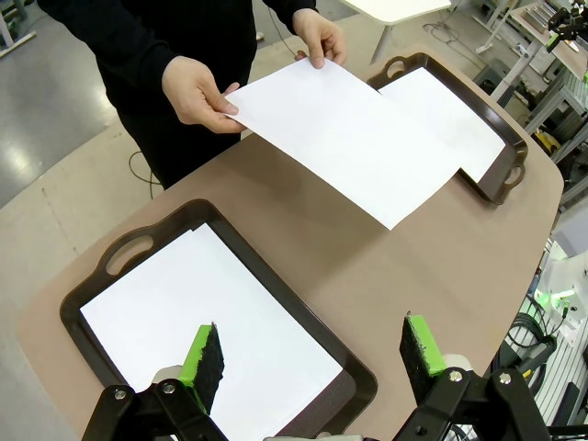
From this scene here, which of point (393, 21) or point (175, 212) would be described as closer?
point (175, 212)

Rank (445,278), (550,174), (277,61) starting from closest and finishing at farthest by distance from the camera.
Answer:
(445,278) < (550,174) < (277,61)

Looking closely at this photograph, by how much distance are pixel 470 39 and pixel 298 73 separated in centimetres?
338.0

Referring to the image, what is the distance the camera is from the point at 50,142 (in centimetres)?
144.2

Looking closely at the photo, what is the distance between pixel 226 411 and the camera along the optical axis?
0.400m

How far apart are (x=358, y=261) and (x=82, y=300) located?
1.423 ft

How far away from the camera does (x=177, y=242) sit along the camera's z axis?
0.475 m

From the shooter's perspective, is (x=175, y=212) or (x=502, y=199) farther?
(x=502, y=199)

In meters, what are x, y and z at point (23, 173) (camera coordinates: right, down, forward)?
(-1.520, -0.355, 1.349)

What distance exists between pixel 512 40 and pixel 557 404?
3753 millimetres

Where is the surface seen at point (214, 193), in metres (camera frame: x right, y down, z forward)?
(-0.137, -0.071, 0.519)

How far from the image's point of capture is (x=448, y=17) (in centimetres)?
276.0

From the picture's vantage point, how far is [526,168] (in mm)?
706

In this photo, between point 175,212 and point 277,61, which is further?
point 277,61

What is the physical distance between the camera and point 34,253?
4.037 feet

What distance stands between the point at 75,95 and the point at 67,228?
92.2 cm

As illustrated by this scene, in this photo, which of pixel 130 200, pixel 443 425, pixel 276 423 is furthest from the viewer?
pixel 130 200

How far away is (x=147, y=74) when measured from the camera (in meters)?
0.379

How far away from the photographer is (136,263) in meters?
0.451

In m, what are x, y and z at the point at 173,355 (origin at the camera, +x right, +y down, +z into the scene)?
(-0.174, 0.162, 0.415)

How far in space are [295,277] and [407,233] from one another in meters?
0.216

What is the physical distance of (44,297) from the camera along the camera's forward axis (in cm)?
40.2

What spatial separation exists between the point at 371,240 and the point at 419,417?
0.473 meters
